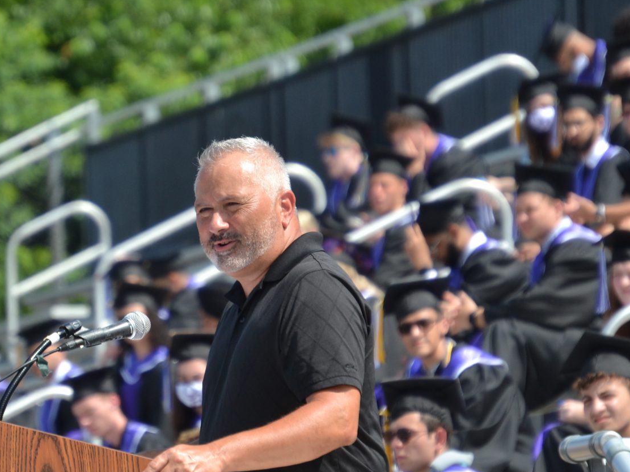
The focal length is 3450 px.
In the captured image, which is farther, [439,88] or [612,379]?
[439,88]

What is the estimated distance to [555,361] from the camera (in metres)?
16.6

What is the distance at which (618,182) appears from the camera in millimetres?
19292

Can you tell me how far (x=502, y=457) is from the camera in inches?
590

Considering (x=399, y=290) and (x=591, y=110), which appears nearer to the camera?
(x=399, y=290)

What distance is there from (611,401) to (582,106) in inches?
269

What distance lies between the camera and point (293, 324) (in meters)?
7.16

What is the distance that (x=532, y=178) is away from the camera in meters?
17.9

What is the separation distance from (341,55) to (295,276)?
20.7 meters

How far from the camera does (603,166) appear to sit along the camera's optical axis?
768 inches

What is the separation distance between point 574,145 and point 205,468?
13.1m

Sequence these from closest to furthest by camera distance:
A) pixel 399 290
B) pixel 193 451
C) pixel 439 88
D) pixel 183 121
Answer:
pixel 193 451 < pixel 399 290 < pixel 439 88 < pixel 183 121

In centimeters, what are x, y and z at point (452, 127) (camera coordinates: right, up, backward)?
(108, 85, -2696)

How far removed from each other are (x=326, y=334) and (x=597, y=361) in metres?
6.54

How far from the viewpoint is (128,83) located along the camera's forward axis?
1698 inches

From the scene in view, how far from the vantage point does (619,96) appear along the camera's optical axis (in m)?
19.7

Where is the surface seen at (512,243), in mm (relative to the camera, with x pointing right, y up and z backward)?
(1101, -41, -19198)

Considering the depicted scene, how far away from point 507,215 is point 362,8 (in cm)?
3029

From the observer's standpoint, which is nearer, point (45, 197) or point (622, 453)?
point (622, 453)

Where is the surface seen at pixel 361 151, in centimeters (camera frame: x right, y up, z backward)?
(31, 57, -2327)

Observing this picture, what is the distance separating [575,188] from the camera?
1965cm

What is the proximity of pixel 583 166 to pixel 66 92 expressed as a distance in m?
24.8

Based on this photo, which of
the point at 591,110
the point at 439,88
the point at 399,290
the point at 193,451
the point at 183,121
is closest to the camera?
the point at 193,451
